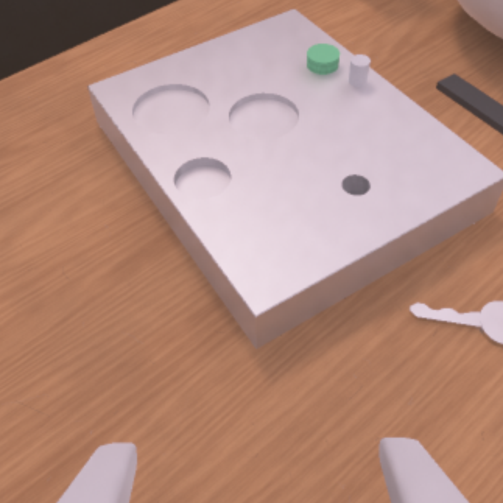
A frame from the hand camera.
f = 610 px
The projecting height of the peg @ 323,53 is 0.8 cm.
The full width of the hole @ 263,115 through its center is 3.9 cm.
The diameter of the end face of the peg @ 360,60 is 1.1 cm.
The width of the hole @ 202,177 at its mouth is 2.9 cm.
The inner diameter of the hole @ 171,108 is 4.3 cm.
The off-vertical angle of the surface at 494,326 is 89 degrees.
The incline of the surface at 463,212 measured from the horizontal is 90 degrees.
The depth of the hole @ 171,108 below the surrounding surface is 0.4 cm.
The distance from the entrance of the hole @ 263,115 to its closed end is 0.4 cm.
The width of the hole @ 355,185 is 1.4 cm.
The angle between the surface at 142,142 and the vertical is 89 degrees.
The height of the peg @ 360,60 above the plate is 1.4 cm.
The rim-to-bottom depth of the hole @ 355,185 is 1.3 cm.
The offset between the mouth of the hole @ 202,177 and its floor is 0.6 cm.
